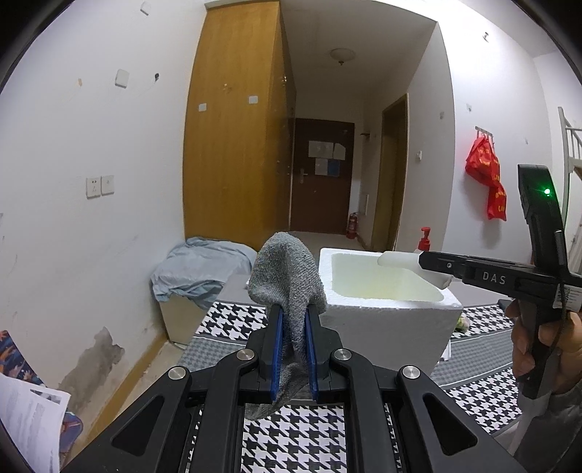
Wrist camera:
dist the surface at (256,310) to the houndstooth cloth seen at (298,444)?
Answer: 305 millimeters
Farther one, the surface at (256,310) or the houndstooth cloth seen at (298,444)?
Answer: the surface at (256,310)
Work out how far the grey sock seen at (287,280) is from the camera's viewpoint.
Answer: 117 millimeters
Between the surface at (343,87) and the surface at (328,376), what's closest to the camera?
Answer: the surface at (328,376)
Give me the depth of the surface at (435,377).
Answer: 273 millimeters
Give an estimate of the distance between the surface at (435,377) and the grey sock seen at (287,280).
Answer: 345 millimeters
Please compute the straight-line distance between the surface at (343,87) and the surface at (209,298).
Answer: 3653 millimeters
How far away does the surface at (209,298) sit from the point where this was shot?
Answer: 1073 millimeters
